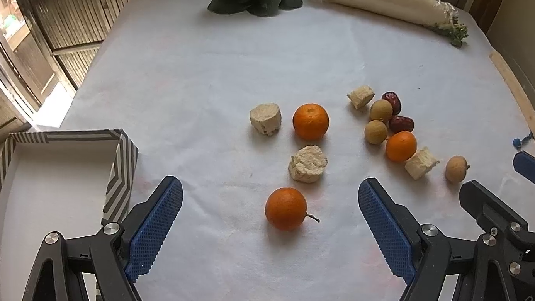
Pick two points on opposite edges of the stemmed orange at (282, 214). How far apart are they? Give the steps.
True size ≈ 3.1 cm
Endpoints: (269, 223), (306, 200)
Size in the image = sqrt((306 - 269)^2 + (223 - 200)^2) = 44 px
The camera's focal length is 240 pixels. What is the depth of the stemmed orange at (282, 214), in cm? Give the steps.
Depth = focal length * true size / size in the image = 240 * 3.1 / 44 = 16.9 cm
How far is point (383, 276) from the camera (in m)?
0.145
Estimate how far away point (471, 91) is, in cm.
27.2
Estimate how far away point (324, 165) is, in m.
0.192
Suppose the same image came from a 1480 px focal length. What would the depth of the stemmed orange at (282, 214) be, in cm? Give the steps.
Depth = focal length * true size / size in the image = 1480 * 3.1 / 44 = 104.3 cm
